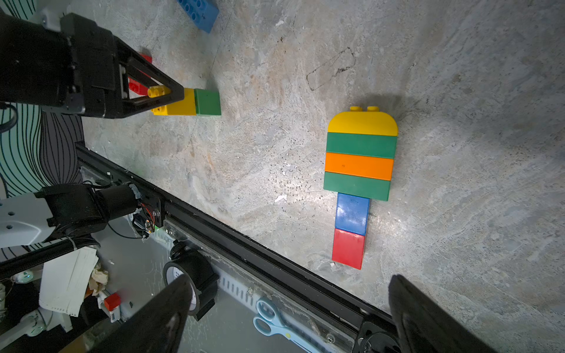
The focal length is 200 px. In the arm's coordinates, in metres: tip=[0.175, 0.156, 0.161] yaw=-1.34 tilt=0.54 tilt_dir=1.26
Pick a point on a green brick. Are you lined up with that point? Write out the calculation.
Green brick: at (367, 188)
Spot straight below the gripper: (345, 204)
Gap right in the image ≈ 0.020 m
Gap up in the image ≈ 0.019 m
Image right, in the arm's axes = (cos(yaw), sin(yaw)) = (cos(-1.34), sin(-1.34)) = (0.229, -0.973)
Image up, in the arm's axes = (-sin(yaw), cos(yaw)) = (0.973, 0.229)
Move = gap right · image right + gap up · image up = 0.020 · (0.229, -0.973) + 0.019 · (0.973, 0.229) = (0.023, -0.015) m
New position = tip + move = (0.175, 0.156) + (0.023, -0.015) = (0.198, 0.141) m
Length of the move = √(0.023² + (-0.015)²) = 0.027 m
Lined up (within 0.02 m)? 0.027 ≥ 0.02, so no
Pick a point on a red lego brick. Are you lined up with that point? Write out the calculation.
Red lego brick: at (348, 241)
Spot straight below the gripper: (345, 204)
Gap right in the image ≈ 0.005 m
Gap up in the image ≈ -0.039 m
Image right, in the arm's axes = (cos(yaw), sin(yaw)) = (cos(-1.34), sin(-1.34)) = (0.229, -0.973)
Image up, in the arm's axes = (-sin(yaw), cos(yaw)) = (0.973, 0.229)
Move = gap right · image right + gap up · image up = 0.005 · (0.229, -0.973) + (-0.039) · (0.973, 0.229) = (-0.037, -0.014) m
New position = tip + move = (0.175, 0.156) + (-0.037, -0.014) = (0.138, 0.142) m
Length of the move = √((-0.037)² + (-0.014)²) = 0.040 m
Lined up (within 0.02 m)? 0.040 ≥ 0.02, so no
